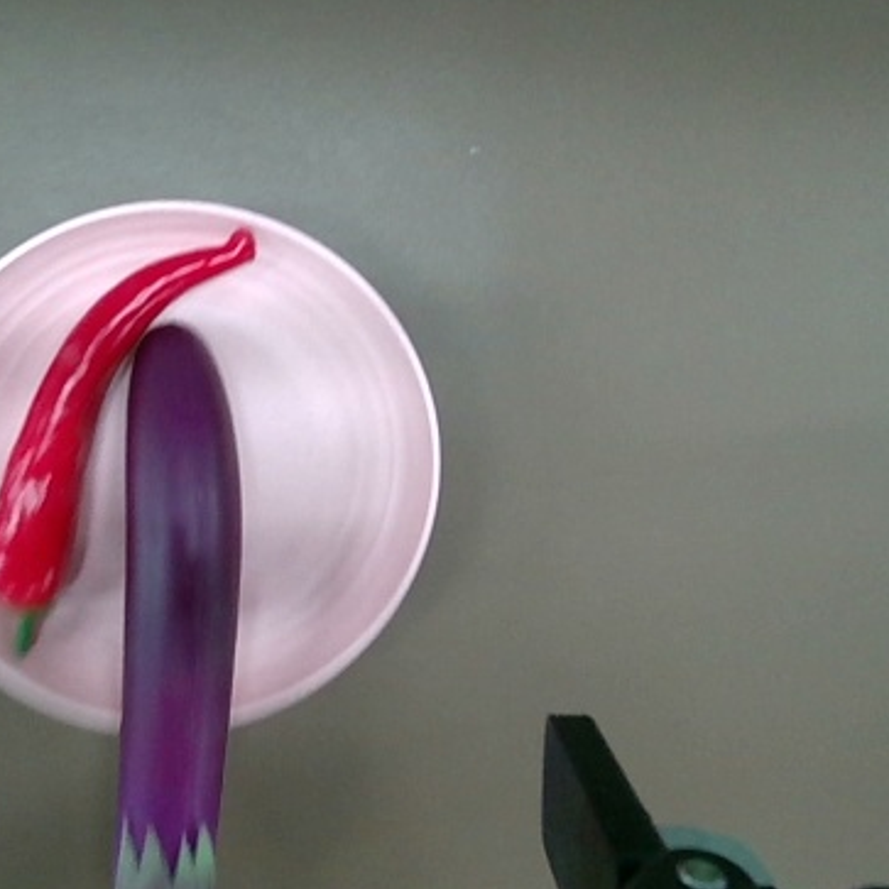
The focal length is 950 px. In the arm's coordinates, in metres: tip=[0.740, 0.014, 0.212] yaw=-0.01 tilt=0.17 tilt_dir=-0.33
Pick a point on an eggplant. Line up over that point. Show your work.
Eggplant: at (182, 461)
Where the gripper would land: (220, 491)
Gap right in the picture: about -0.012 m
Gap up in the picture: about 0.011 m
Picture right, in the arm's axes = (cos(yaw), sin(yaw)) = (cos(-0.01), sin(-0.01)) = (1.000, -0.010)
Picture up, in the arm's axes = (-sin(yaw), cos(yaw)) = (0.010, 1.000)
Move = gap right * picture right + gap up * picture up = -0.012 * (1.000, -0.010) + 0.011 * (0.010, 1.000) = (-0.012, 0.011) m
Goal = tip + move = (0.740, 0.014) + (-0.012, 0.011) = (0.728, 0.025) m
Length of the move = sqrt((-0.012)^2 + 0.011^2) = 0.016 m
Already lined up (within 0.02 m)? 0.016 < 0.02, so yes
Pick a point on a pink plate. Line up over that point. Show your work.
Pink plate: at (324, 375)
Where the gripper would land: (220, 491)
Gap right in the picture: about 0.045 m
Gap up in the picture: about 0.031 m
Picture right, in the arm's axes = (cos(yaw), sin(yaw)) = (cos(-0.01), sin(-0.01)) = (1.000, -0.010)
Picture up, in the arm's axes = (-sin(yaw), cos(yaw)) = (0.010, 1.000)
Move = gap right * picture right + gap up * picture up = 0.045 * (1.000, -0.010) + 0.031 * (0.010, 1.000) = (0.045, 0.031) m
Goal = tip + move = (0.740, 0.014) + (0.045, 0.031) = (0.785, 0.045) m
Length of the move = sqrt(0.045^2 + 0.031^2) = 0.055 m
Already lined up (within 0.02 m)? 0.055 >= 0.02, so no
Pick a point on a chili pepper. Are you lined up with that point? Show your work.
Chili pepper: at (35, 517)
Where the gripper would land: (220, 491)
Gap right in the picture: about -0.066 m
Gap up in the picture: about -0.013 m
Picture right, in the arm's axes = (cos(yaw), sin(yaw)) = (cos(-0.01), sin(-0.01)) = (1.000, -0.010)
Picture up, in the arm's axes = (-sin(yaw), cos(yaw)) = (0.010, 1.000)
Move = gap right * picture right + gap up * picture up = -0.066 * (1.000, -0.010) + (-0.013) * (0.010, 1.000) = (-0.066, -0.012) m
Goal = tip + move = (0.740, 0.014) + (-0.066, -0.012) = (0.674, 0.002) m
Length of the move = sqrt((-0.066)^2 + (-0.012)^2) = 0.067 m
Lined up (within 0.02 m)? 0.067 >= 0.02, so no
